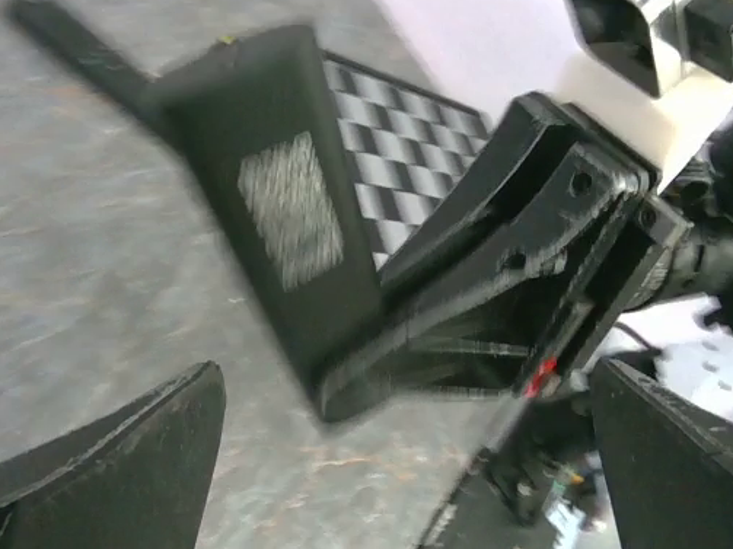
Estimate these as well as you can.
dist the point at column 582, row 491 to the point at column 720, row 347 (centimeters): 20.9
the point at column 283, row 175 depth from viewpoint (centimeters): 15.1
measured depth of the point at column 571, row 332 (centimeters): 22.1
